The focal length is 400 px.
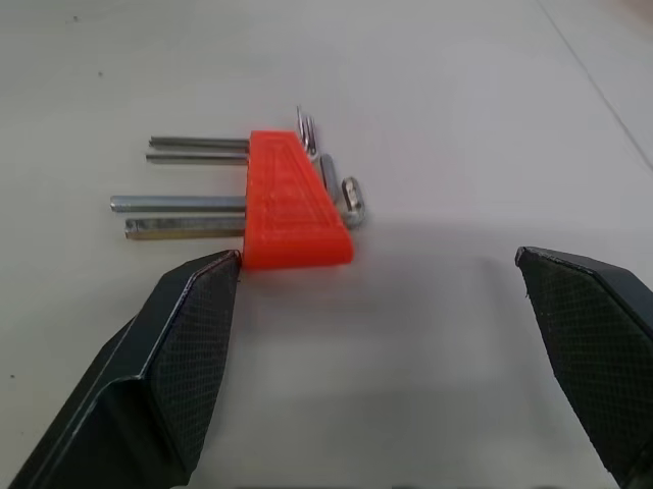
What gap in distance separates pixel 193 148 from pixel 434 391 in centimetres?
9.8

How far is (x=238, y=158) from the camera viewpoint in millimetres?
126

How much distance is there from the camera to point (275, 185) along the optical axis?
0.111 m

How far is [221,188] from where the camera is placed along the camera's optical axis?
0.120 m

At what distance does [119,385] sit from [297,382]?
0.156 ft

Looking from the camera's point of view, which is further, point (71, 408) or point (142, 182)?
point (142, 182)

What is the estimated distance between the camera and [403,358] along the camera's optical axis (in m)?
0.104

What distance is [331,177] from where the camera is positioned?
5.13 inches

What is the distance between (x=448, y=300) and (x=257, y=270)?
2.16 inches

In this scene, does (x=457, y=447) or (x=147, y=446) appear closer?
(x=147, y=446)

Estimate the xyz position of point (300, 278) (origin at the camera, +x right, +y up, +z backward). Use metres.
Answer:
(-0.006, -0.010, -0.111)

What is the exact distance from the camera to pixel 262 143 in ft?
0.393

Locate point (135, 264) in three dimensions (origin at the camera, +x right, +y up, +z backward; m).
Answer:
(-0.047, -0.005, -0.102)

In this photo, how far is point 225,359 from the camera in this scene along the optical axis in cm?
9.3

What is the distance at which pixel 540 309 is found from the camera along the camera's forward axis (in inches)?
3.63

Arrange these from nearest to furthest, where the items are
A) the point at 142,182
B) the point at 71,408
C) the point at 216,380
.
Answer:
the point at 71,408 < the point at 216,380 < the point at 142,182

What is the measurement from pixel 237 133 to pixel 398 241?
0.064 meters

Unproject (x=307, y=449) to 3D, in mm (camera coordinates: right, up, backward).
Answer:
(-3, -45, -88)

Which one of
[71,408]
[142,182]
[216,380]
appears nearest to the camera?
[71,408]

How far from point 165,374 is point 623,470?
7.5cm

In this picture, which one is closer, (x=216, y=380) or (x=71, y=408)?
(x=71, y=408)

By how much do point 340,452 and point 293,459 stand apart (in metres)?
0.011

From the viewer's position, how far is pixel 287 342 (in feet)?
0.329
